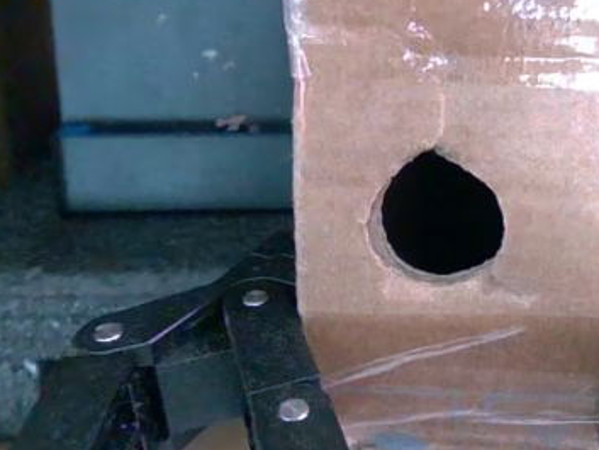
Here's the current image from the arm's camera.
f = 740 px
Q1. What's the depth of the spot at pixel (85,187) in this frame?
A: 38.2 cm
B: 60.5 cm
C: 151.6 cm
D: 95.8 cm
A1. A

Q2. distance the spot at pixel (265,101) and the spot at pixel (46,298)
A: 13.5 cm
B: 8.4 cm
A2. A

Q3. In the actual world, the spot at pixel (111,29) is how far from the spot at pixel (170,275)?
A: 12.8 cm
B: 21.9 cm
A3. A

